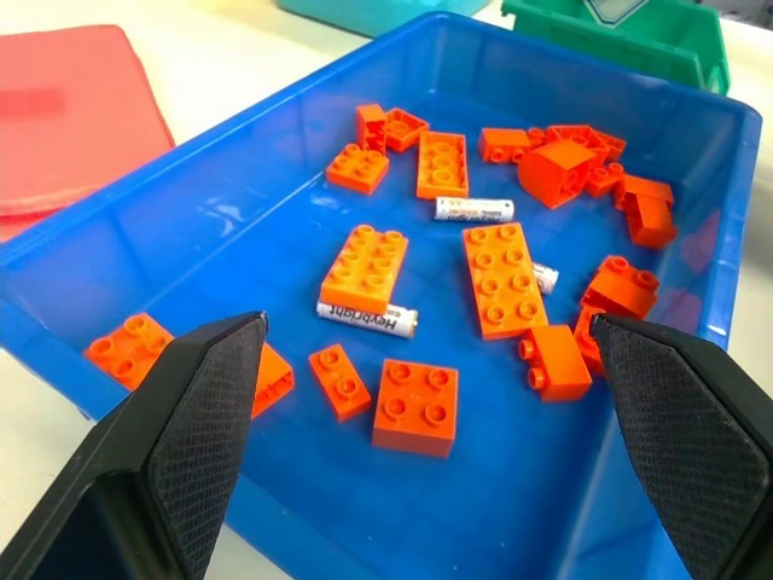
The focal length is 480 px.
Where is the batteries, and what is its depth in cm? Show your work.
Position in the image: (367, 319)
Endpoints: (316, 304), (416, 325)
Apparent size = √((416 - 316)² + (325 - 304)²) = 102 px
Physical size ≈ 4.7 cm
Distance = focal length · physical size / apparent size = 480 · 4.7 / 102 = 22.1 cm
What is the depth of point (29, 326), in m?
0.15
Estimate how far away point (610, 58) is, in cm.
32.5
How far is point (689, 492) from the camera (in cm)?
7.0
